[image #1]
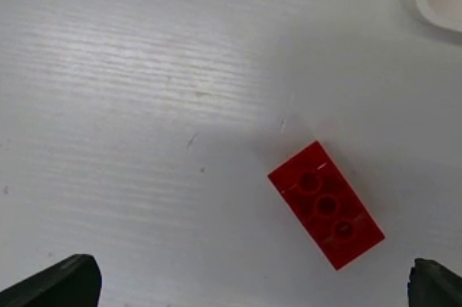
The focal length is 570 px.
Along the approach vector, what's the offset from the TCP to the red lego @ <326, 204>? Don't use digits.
Eleven centimetres.

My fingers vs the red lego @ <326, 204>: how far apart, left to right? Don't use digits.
Right by four centimetres.

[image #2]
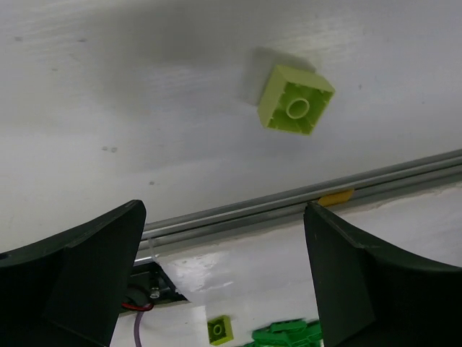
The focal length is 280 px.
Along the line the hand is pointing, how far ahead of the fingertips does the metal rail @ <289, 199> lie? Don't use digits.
Six centimetres.

